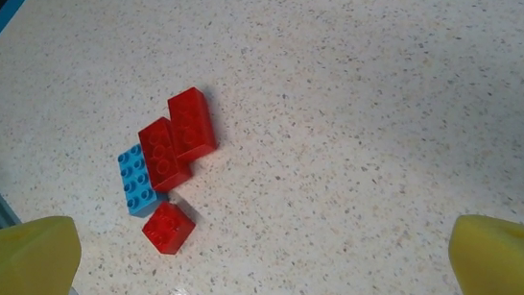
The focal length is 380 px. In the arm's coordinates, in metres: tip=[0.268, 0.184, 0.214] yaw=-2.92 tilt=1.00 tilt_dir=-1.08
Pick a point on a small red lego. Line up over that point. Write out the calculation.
Small red lego: pixel (168, 228)
Spot straight below the gripper: (376, 272)
Error right in the picture ≈ -0.160 m
Error up in the picture ≈ 0.036 m
Picture right, in the arm's axes = (cos(yaw), sin(yaw)) = (cos(-2.92), sin(-2.92)) = (-0.976, -0.220)
Picture up, in the arm's axes = (-sin(yaw), cos(yaw)) = (0.220, -0.976)
Move = error right × picture right + error up × picture up = -0.160 × (-0.976, -0.220) + 0.036 × (0.220, -0.976) = (0.164, 0.000) m
Goal = tip + move = (0.268, 0.184) + (0.164, 0.000) = (0.432, 0.184) m
Distance to move = √(0.164² + 0.000²) = 0.164 m
Lined up before the move (within 0.02 m)? 0.164 ≥ 0.02, so no
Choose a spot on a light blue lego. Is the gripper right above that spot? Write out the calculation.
Light blue lego: pixel (136, 181)
Spot straight below the gripper: (376, 272)
Error right in the picture ≈ -0.199 m
Error up in the picture ≈ 0.080 m
Picture right, in the arm's axes = (cos(yaw), sin(yaw)) = (cos(-2.92), sin(-2.92)) = (-0.976, -0.220)
Picture up, in the arm's axes = (-sin(yaw), cos(yaw)) = (0.220, -0.976)
Move = error right × picture right + error up × picture up = -0.199 × (-0.976, -0.220) + 0.080 × (0.220, -0.976) = (0.212, -0.034) m
Goal = tip + move = (0.268, 0.184) + (0.212, -0.034) = (0.480, 0.150) m
Distance to move = √(0.212² + (-0.034)²) = 0.215 m
Lined up (within 0.02 m)? 0.215 ≥ 0.02, so no
